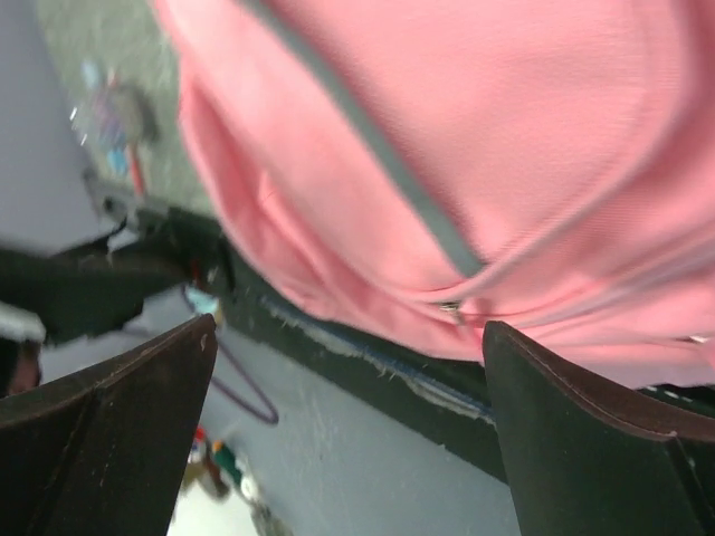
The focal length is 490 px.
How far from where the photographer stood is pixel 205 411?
0.792 meters

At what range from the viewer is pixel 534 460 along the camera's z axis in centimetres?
10.1

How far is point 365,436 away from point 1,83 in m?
0.635

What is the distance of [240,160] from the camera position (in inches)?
10.56

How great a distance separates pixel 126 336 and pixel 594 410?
723 mm

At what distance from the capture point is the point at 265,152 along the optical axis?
217mm

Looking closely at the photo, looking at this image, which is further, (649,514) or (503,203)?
(503,203)

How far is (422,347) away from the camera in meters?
0.240

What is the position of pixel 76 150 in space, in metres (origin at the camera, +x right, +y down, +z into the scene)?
(-0.406, -0.170, 0.701)

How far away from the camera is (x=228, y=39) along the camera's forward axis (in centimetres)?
20.6

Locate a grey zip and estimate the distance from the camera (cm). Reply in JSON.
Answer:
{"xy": [377, 146], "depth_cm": 17.2}

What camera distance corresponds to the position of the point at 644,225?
0.429 ft

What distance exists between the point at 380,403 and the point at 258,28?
274mm

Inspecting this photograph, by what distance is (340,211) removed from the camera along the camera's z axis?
200mm

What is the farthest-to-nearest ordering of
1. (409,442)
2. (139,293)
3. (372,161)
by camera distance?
(409,442) → (139,293) → (372,161)

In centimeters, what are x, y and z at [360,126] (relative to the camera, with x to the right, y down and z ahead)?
(0.1, -5.1, 17.3)
